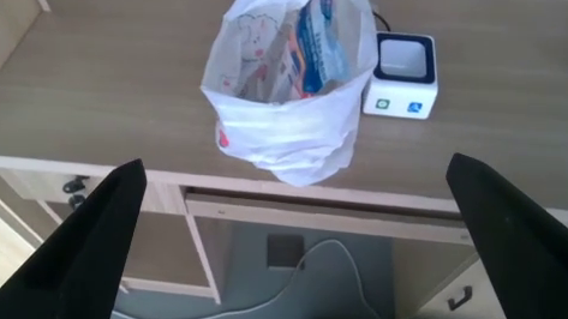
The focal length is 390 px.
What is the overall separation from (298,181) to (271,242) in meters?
0.75

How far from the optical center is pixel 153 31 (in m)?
0.68

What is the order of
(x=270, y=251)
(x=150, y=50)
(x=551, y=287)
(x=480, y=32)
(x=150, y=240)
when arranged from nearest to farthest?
(x=551, y=287) → (x=150, y=50) → (x=480, y=32) → (x=150, y=240) → (x=270, y=251)

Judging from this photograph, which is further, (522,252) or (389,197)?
(389,197)

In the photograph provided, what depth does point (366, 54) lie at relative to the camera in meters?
0.47

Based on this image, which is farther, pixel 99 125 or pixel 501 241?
pixel 99 125

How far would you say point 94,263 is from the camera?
0.295 ft

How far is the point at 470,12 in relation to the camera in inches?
29.67

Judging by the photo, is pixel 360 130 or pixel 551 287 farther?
pixel 360 130

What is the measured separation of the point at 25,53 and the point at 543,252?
74.2 centimetres

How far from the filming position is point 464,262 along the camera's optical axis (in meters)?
0.72

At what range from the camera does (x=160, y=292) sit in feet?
3.59

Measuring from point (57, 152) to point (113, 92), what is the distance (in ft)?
0.41

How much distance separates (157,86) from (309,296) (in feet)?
2.48

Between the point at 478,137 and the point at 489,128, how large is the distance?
0.03 metres

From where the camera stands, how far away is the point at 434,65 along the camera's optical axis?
1.846 ft

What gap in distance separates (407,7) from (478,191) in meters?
0.72

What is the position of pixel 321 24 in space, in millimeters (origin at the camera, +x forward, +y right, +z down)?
(461, 40, -150)

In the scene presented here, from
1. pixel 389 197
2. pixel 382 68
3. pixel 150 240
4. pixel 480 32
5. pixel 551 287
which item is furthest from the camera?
pixel 150 240

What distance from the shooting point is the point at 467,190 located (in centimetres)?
12.1

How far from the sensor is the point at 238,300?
3.583ft

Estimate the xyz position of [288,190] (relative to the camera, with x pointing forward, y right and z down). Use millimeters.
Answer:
(511, 5, 40)

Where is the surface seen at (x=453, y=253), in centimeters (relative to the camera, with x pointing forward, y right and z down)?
(76.8, 32.0, 18.1)
